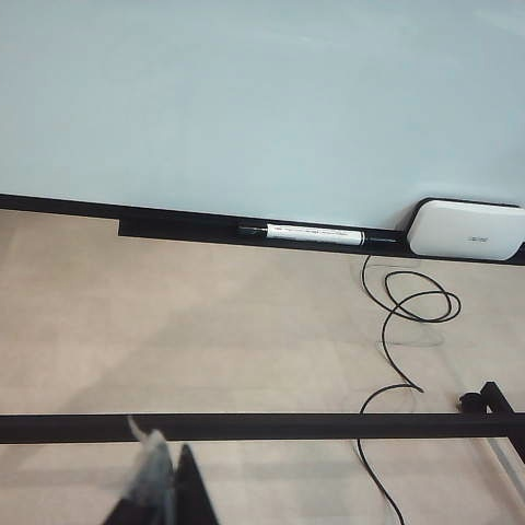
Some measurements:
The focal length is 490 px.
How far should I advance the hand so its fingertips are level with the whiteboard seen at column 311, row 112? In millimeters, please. About 400 millimeters
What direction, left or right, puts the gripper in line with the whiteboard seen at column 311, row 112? Right
